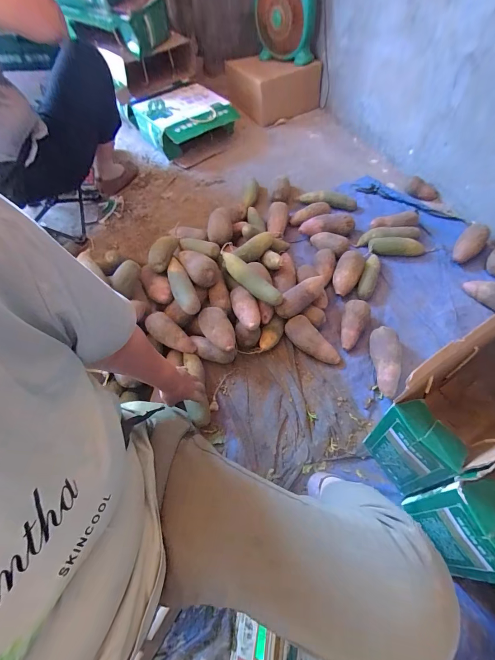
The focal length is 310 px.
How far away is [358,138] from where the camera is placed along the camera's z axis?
51.11 inches

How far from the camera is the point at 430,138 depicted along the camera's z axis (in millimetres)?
1028

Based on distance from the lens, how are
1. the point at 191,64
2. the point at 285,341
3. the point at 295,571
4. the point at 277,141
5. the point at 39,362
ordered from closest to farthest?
the point at 39,362 → the point at 295,571 → the point at 285,341 → the point at 191,64 → the point at 277,141

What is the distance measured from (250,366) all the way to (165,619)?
534mm

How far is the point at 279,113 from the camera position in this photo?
1483mm

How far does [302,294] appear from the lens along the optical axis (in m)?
0.83

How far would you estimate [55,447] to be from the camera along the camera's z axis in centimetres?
21.7

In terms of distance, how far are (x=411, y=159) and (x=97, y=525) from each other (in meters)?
1.38

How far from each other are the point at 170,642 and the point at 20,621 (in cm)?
53.5

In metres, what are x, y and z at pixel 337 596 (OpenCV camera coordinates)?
(0.073, 0.214, 0.241)

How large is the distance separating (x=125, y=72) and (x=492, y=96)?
1208mm

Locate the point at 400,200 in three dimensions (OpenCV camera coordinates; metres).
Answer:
(0.582, -0.490, 1.130)

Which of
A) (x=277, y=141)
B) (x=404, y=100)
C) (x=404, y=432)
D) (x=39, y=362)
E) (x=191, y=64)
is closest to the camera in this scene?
(x=39, y=362)

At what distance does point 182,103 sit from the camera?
1.20 m

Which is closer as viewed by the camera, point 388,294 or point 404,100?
point 388,294

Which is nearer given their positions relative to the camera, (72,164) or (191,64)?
(72,164)

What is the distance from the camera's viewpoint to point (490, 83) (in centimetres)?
81.6

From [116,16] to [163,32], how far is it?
17.1 cm

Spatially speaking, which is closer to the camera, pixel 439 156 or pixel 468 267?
pixel 468 267

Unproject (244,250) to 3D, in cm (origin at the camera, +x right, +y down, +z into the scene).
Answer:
(-0.4, -22.2, 86.1)

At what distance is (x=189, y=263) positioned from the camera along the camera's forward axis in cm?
81.3

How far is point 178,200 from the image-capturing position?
1.16 meters

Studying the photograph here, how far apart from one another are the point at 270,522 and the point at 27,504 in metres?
0.20
